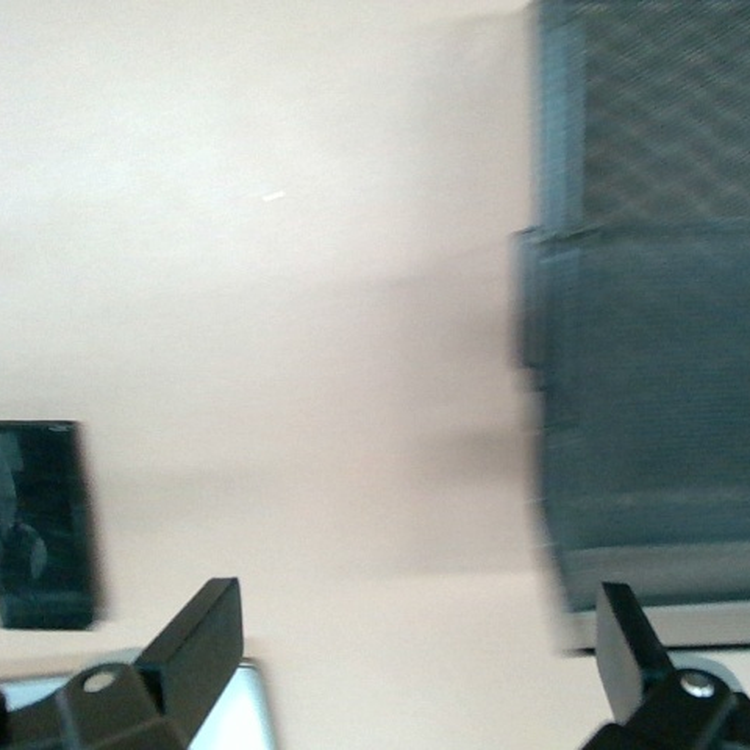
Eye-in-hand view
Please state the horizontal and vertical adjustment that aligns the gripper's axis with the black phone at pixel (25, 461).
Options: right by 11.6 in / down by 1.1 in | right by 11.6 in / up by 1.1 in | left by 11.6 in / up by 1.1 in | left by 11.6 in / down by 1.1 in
left by 11.6 in / down by 1.1 in
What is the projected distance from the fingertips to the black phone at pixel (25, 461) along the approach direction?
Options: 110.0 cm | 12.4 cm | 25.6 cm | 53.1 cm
25.6 cm
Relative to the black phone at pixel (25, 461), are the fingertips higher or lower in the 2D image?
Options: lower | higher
lower
